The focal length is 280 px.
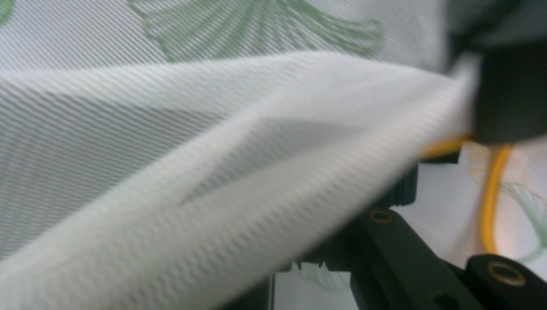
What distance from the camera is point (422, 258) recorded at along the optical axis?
0.202 ft

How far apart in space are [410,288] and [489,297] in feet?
0.056

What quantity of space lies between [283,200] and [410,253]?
0.107 ft

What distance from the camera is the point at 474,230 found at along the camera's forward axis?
131 millimetres

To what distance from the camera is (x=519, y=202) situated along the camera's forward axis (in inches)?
5.75

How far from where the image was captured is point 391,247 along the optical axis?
65mm

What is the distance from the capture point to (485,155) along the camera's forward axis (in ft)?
0.528

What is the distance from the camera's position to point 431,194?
0.440 ft

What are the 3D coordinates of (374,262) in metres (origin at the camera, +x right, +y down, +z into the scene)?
(0.023, 0.025, 0.064)

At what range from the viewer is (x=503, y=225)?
5.41 inches

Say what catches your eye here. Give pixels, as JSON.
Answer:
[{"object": "cloth", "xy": [194, 194]}]

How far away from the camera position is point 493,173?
155 millimetres

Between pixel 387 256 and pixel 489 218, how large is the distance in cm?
11.3

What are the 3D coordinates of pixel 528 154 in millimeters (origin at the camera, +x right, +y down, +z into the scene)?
(151, -1, 165)

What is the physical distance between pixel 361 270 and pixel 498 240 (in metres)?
0.097
